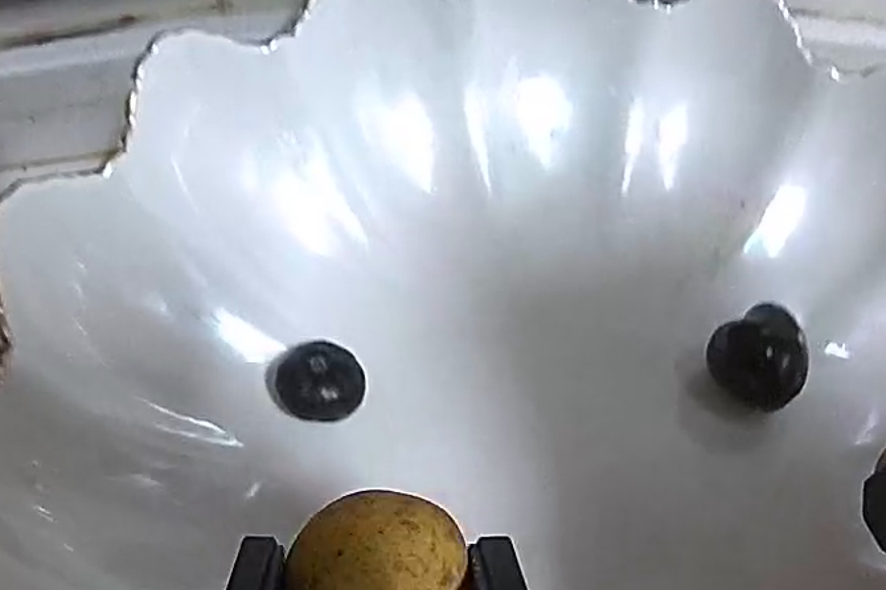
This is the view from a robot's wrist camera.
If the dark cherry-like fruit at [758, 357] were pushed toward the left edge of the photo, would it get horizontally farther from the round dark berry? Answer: no
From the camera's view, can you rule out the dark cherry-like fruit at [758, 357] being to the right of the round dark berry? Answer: no
